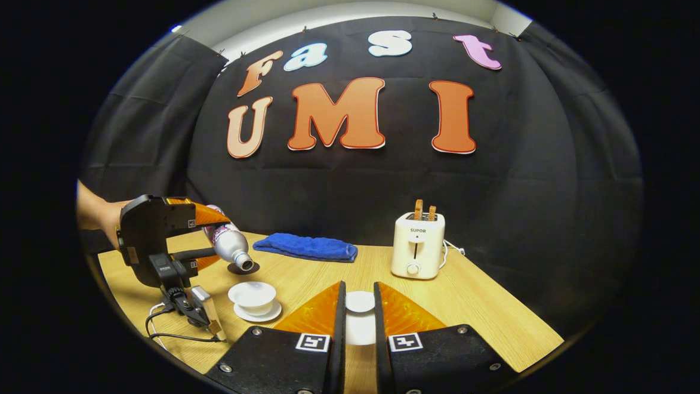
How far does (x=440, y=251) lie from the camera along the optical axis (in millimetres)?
373

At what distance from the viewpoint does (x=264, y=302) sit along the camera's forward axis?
0.221 m

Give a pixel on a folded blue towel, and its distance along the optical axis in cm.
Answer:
[307, 246], 61.9 cm

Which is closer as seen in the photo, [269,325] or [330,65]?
[269,325]

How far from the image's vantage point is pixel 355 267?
0.502 m

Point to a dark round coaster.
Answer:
(243,268)

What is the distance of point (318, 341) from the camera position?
0.206 feet

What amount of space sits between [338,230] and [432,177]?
390 millimetres

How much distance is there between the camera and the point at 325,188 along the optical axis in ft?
2.204

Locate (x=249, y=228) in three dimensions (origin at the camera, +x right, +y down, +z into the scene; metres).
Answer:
(-0.463, 0.161, 0.780)

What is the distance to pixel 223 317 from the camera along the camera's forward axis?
0.211 meters

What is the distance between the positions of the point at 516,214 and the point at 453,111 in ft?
1.374

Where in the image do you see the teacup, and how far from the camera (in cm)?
[252,295], 23.1 cm

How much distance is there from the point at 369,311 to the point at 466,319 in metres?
0.251

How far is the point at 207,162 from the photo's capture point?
0.854 metres

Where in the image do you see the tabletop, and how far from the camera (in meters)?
[481,314], 0.205 meters

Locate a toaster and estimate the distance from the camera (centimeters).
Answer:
(416, 245), 38.1 centimeters

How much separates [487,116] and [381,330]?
65.4 centimetres

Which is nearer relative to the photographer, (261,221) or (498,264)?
(498,264)

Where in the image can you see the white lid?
[360, 302]

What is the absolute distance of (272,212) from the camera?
2.435 feet

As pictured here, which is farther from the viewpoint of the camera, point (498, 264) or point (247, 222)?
point (247, 222)

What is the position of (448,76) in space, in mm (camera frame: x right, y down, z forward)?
(329, -473, 458)
